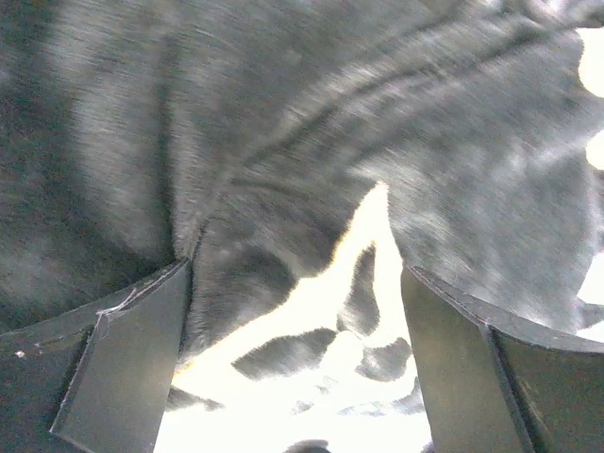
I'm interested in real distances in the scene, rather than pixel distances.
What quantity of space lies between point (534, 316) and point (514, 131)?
103mm

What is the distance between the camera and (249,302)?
0.150m

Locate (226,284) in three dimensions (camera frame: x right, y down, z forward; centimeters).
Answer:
(-3.0, 2.2, 14.6)

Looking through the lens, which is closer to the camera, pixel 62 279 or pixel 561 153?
pixel 62 279

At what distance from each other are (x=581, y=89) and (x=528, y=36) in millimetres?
38

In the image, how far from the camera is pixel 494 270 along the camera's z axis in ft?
0.626

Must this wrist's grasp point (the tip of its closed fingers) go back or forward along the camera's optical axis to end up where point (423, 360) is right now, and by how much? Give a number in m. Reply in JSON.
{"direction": "back", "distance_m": 0.025}

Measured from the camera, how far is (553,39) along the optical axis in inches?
6.95

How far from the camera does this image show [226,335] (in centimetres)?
14.8

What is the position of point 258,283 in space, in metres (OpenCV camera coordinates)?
(-0.018, 0.023, 0.153)

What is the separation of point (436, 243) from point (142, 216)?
134mm

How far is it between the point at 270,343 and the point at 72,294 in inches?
3.11

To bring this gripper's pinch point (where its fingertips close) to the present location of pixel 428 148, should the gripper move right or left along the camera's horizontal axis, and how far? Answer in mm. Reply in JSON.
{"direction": "right", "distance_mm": 59}

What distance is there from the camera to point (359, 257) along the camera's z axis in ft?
0.573

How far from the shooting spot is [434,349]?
11.5 cm

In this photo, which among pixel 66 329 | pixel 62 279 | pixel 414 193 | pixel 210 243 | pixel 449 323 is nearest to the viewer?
pixel 66 329

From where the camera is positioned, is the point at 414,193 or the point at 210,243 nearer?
the point at 210,243

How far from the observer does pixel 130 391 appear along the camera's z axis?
97 mm

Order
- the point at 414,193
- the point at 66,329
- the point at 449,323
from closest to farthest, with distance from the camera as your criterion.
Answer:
the point at 66,329 < the point at 449,323 < the point at 414,193

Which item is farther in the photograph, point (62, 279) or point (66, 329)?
point (62, 279)

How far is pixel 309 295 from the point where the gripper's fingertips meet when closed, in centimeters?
2.3

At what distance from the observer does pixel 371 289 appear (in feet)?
0.588

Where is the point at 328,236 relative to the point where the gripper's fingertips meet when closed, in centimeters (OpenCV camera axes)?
(1.4, -1.3, 1.7)

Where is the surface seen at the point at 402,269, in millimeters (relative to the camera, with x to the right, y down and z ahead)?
(50, 21, 184)

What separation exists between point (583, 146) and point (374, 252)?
12.7 cm

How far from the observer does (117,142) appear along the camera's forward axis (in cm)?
12.7
